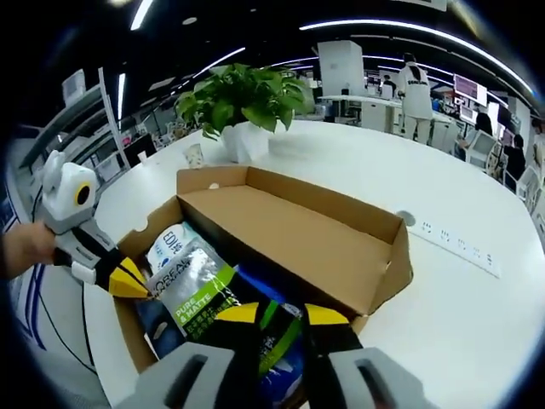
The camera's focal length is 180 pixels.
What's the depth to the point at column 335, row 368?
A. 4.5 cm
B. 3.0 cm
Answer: A.
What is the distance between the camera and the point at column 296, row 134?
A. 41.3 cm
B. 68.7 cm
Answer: B.
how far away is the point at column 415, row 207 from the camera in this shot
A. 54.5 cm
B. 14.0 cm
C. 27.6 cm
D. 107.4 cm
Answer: C.
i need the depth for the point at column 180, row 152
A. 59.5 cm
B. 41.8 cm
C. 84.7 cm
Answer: C.
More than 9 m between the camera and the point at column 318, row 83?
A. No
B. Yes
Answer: A.
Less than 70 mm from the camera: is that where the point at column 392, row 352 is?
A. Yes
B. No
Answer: B.
